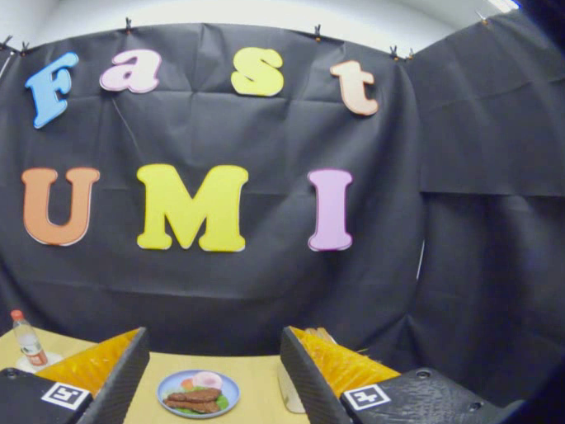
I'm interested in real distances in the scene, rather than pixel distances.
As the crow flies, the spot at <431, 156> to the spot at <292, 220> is 61.5 cm.
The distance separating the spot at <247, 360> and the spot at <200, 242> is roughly 44.2 cm.
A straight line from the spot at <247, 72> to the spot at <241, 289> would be 82.1 cm long.
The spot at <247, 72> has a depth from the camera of 78.4 cm.
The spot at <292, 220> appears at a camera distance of 82.6 cm.
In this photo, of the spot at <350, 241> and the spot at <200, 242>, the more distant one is the spot at <350, 241>.
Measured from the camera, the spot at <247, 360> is 68.2 cm away.
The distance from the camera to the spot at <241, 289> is 78.8 cm.
